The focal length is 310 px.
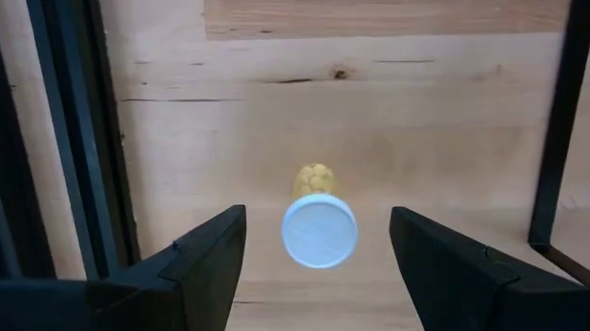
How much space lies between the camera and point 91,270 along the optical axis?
6.53 inches

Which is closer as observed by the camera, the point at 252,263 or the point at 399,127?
the point at 399,127

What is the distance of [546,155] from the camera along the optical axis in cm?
15.4

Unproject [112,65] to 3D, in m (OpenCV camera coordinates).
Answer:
(-0.090, -0.049, 0.151)

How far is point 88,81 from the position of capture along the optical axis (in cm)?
14.1

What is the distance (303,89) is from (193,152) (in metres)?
0.065

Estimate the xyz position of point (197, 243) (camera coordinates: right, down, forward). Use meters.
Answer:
(-0.023, 0.019, 0.074)

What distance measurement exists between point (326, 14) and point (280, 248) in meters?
0.122

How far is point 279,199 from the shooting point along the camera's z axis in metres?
0.165

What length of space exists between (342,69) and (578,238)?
0.514 feet

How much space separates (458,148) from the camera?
0.156 metres

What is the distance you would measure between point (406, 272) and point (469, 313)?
0.028 meters

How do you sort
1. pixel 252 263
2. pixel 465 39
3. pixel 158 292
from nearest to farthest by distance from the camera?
pixel 158 292 < pixel 465 39 < pixel 252 263

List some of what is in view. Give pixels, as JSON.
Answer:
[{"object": "upright yellow bottle", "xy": [317, 220]}]

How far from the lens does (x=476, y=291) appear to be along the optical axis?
0.065 meters

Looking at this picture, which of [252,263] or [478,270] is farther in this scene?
[252,263]

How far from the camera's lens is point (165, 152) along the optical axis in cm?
16.0

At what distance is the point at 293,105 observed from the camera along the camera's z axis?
0.153 metres
